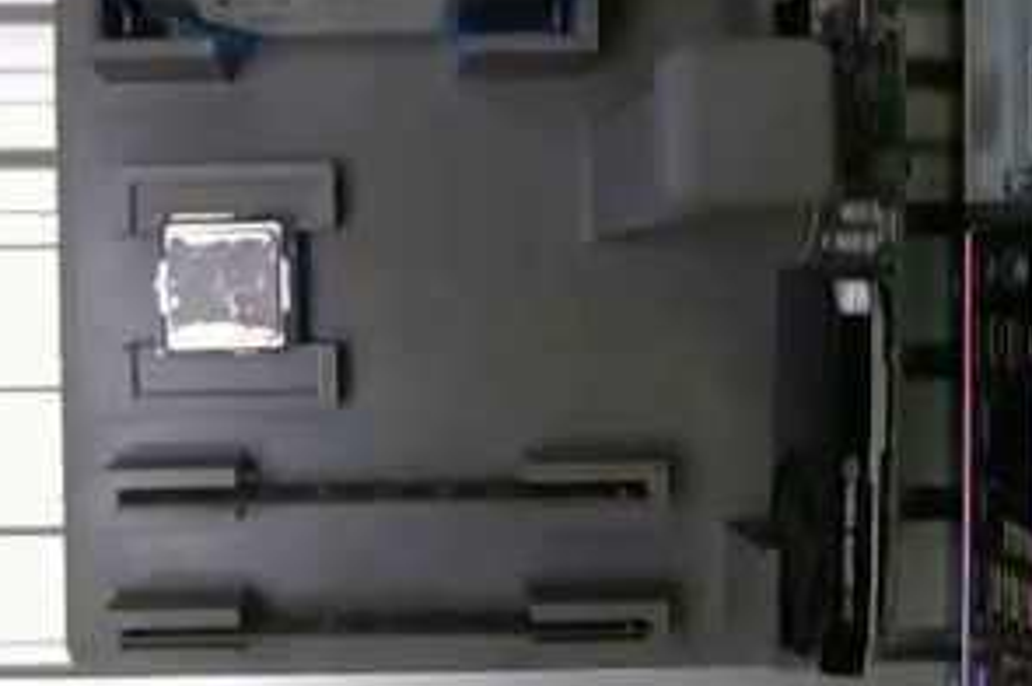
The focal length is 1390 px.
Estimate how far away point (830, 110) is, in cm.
23.5
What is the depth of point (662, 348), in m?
0.369
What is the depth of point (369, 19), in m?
0.342
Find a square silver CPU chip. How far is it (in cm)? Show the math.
Location: (222, 271)
Edges: (159, 285), (288, 285)
Span in the image = 288 - 159 = 129 px
True span ≈ 3.3 cm
Depth = focal length · true span / span in the image = 1390 · 3.3 / 129 = 35.6 cm
